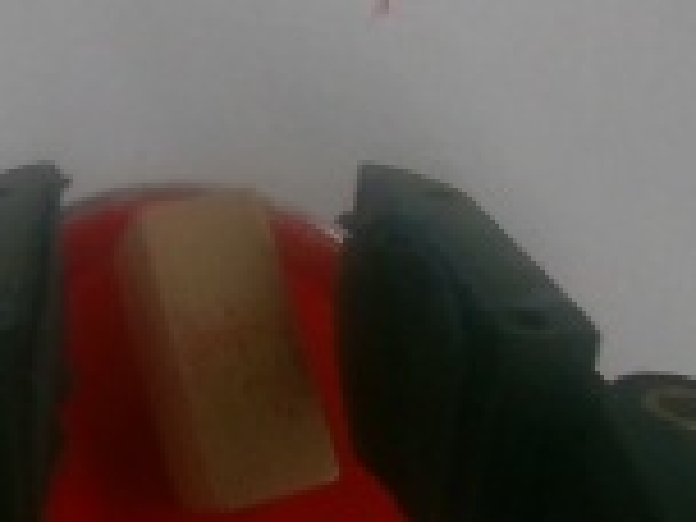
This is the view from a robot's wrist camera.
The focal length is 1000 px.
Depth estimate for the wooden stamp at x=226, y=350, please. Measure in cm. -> 10.5
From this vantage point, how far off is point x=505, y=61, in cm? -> 17.9
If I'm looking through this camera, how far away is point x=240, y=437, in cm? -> 10.4
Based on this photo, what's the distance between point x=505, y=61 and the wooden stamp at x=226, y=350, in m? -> 0.094
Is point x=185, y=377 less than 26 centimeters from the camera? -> yes
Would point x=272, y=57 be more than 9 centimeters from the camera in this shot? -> yes
